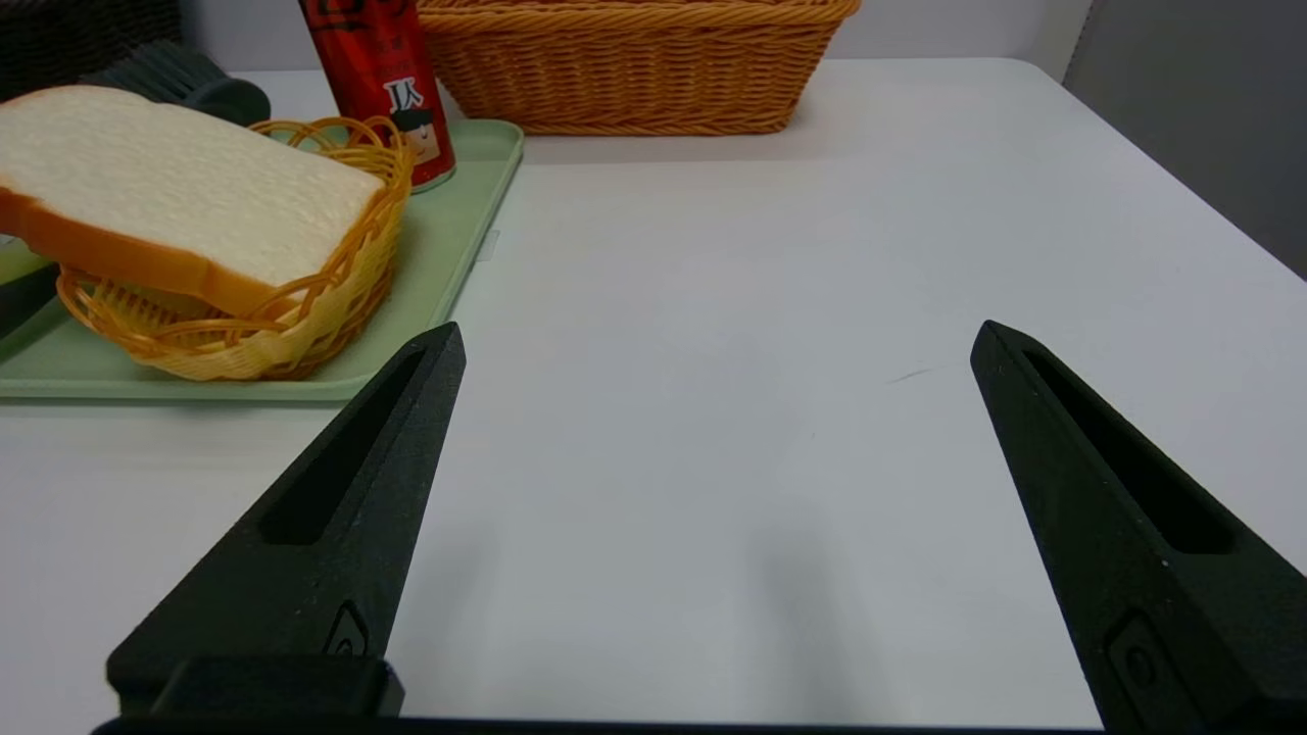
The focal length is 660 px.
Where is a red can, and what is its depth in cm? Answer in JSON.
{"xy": [365, 32], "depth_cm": 33.2}
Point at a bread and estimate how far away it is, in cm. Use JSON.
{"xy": [156, 197], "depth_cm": 25.2}
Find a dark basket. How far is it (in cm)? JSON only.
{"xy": [65, 37], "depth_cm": 42.8}
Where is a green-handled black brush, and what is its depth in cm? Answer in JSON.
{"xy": [165, 72], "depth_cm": 40.0}
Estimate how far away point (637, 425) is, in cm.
25.0
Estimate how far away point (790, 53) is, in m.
0.39
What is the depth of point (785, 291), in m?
0.31
